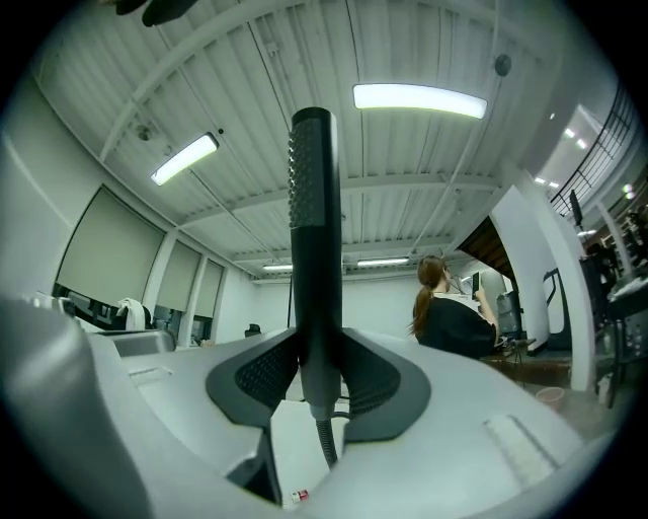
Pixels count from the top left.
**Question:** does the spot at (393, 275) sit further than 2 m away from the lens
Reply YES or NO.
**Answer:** YES.

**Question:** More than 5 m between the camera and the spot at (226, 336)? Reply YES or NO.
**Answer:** NO.

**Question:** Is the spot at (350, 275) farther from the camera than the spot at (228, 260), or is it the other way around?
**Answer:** When the spot at (350, 275) and the spot at (228, 260) are compared by camera distance, the farther is the spot at (350, 275).

